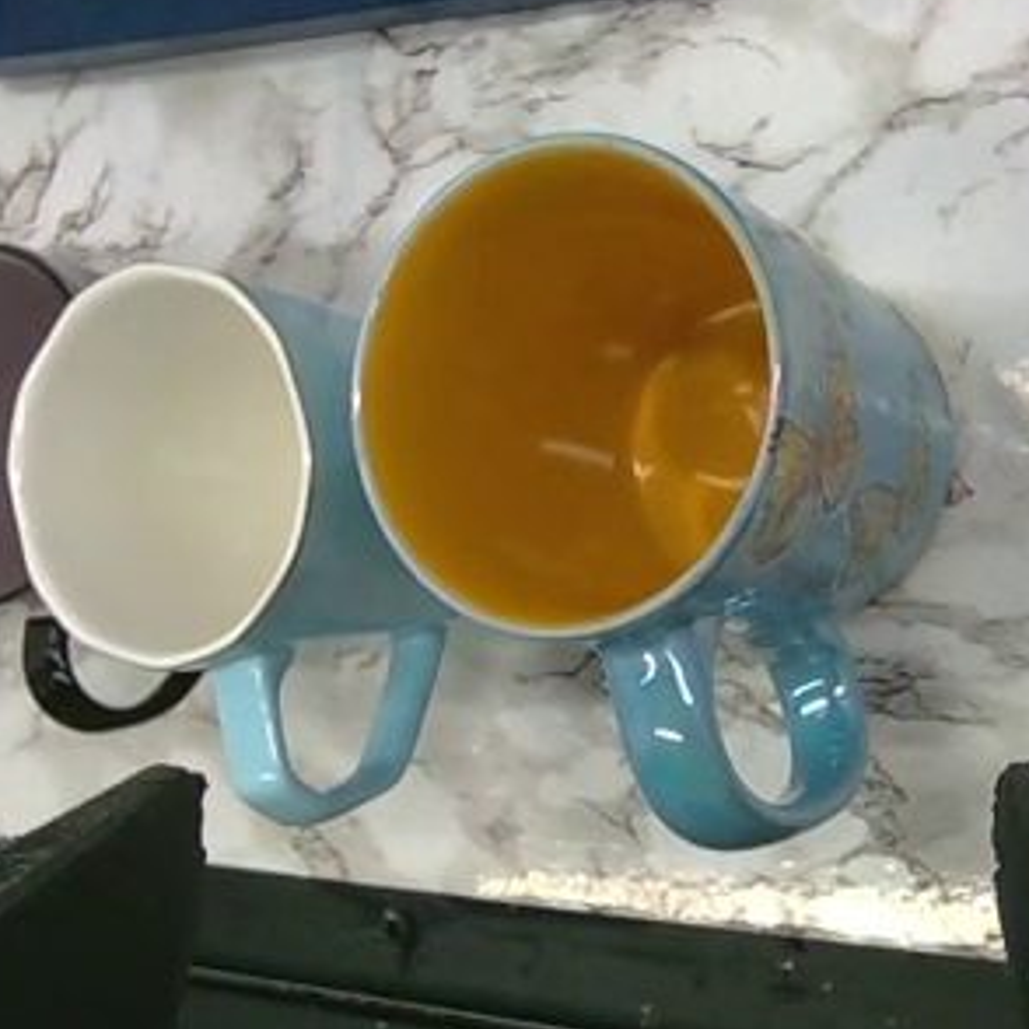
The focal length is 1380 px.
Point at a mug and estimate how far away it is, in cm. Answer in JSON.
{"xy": [645, 432], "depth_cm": 33.3}
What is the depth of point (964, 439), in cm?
31.7
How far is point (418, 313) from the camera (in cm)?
25.3
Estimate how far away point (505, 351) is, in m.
0.27
